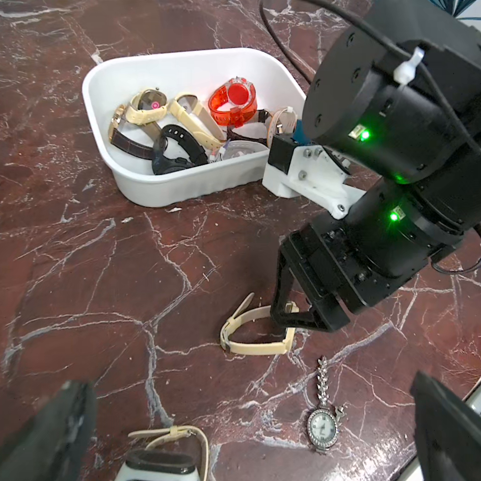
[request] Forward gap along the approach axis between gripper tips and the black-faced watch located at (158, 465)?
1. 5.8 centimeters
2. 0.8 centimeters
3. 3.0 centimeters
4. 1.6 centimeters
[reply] 1
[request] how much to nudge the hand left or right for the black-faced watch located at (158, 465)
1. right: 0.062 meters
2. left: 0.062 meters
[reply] 2
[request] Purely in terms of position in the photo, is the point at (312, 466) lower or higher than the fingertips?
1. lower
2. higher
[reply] 1
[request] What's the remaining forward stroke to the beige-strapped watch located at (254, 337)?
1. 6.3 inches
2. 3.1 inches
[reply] 1
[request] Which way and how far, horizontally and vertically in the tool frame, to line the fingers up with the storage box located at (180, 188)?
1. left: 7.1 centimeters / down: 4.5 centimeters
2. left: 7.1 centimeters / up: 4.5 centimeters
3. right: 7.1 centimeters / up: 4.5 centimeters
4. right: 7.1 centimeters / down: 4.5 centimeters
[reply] 1
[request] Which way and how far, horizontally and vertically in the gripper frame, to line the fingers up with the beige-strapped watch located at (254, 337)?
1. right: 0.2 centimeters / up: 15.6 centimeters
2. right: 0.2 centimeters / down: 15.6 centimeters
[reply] 2
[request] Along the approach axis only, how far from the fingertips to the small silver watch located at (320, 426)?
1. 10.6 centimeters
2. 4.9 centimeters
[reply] 1
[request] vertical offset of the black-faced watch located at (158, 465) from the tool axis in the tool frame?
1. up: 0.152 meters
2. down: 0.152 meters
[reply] 2
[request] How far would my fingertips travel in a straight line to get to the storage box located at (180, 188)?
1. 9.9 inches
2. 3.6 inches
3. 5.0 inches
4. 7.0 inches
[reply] 1
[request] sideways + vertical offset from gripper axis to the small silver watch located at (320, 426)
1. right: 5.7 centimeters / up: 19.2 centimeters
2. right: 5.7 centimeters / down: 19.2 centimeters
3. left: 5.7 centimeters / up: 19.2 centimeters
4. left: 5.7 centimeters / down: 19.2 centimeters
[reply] 2
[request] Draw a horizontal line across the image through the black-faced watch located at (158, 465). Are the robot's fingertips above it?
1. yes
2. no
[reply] 1
